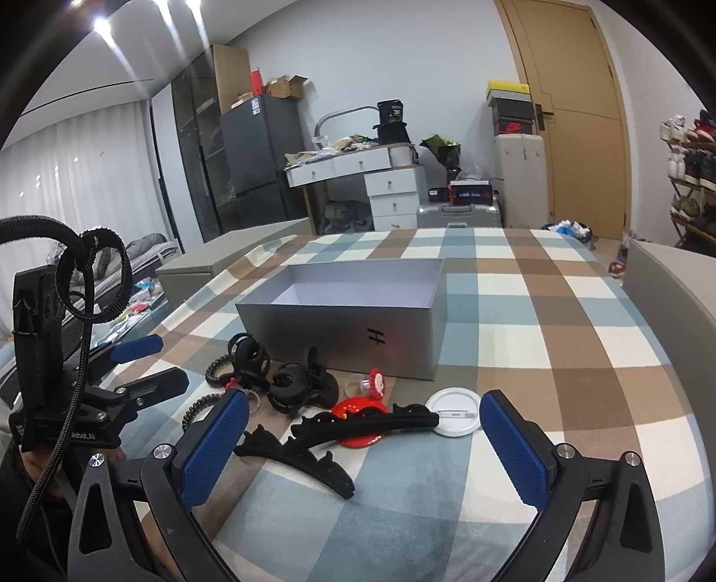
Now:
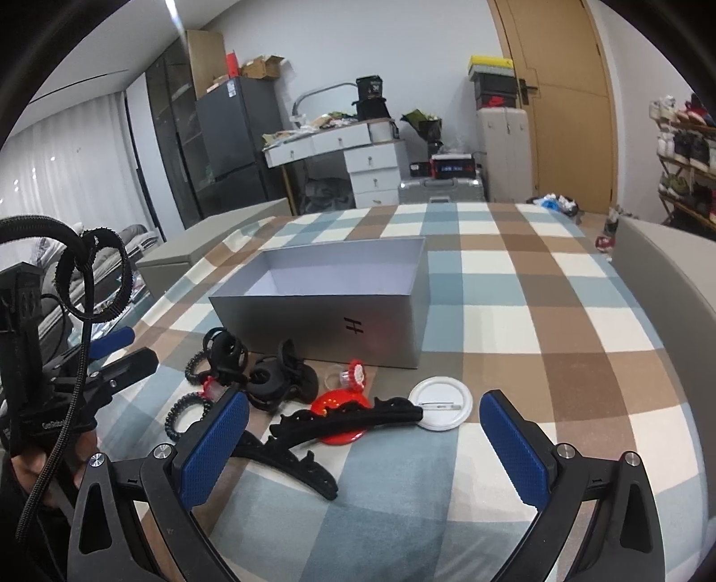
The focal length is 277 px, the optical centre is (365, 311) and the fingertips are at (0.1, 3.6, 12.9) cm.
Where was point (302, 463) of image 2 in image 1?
[320, 462]
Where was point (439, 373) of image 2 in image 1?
[455, 385]
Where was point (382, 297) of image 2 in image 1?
[404, 309]
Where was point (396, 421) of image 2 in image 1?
[413, 426]
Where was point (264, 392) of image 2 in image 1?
[287, 395]
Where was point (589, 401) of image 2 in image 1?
[596, 412]
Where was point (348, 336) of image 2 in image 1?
[370, 347]
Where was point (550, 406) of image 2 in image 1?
[559, 417]
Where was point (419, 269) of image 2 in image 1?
[438, 287]
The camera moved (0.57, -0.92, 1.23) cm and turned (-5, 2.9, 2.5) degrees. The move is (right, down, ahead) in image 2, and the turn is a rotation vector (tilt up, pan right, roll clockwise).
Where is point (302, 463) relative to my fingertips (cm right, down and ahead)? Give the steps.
In image 1: (320, 462)
Lens distortion: large, but it mostly cancels out here
Corrected for the turn = (320, 462) rotated by (5, -2.9, -2.5) degrees = (314, 435)
Disparity in y = 435 - 463 = -28 px
Pixels from centre = 435 - 311 = 124 px
Depth = (focal length * move down - pixels from centre * move ahead) / disparity = (277 * (-0.92) - 124 * 1.23) / (-28) = (-254.84 - 152.52) / (-28) = -407.36 / (-28) = 14.5 cm
Right of the camera: about -3.8 cm
Down from the camera: about 9.1 cm
Offset = (right, down, depth) - fingertips = (-3.8, 9.1, 14.5) - (0.1, 3.6, 12.9) = (-3.9, 5.5, 1.6) cm
Would closing now pinch that exact spot? no
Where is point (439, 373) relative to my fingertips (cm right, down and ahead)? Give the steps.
In image 1: (455, 385)
Lens distortion: too large to triangulate
Depth: about 19.0 cm
Right of the camera: about 5.3 cm
Down from the camera: about 4.5 cm
Offset = (right, down, depth) - fingertips = (5.3, 4.5, 19.0) - (0.1, 3.6, 12.9) = (5.2, 0.9, 6.1) cm
Would closing now pinch that exact spot? no
